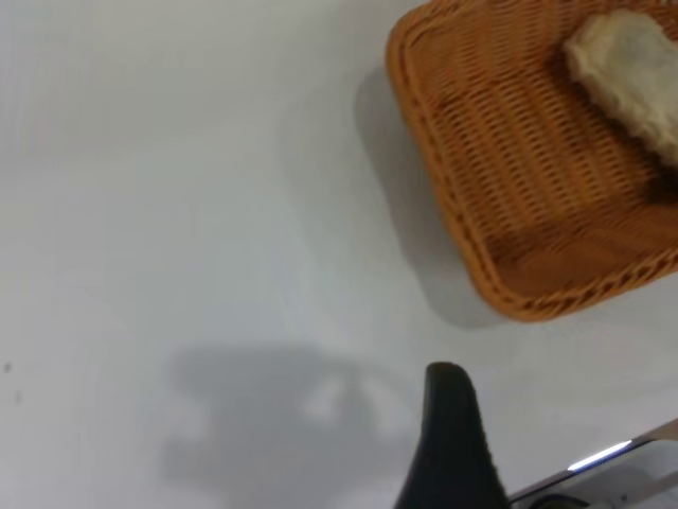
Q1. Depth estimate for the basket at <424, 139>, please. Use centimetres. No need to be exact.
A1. 37cm

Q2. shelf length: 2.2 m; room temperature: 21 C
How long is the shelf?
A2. The shelf is 2.2 m long.

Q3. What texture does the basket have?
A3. It has a woven, wicker-like texture.

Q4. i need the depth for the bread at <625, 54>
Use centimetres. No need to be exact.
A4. 44cm

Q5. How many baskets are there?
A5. Just one

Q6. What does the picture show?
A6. A brown woven basket holding a pale, crinkly-edged item sits on a white surface, with a dark gripper finger at the bottom edge.

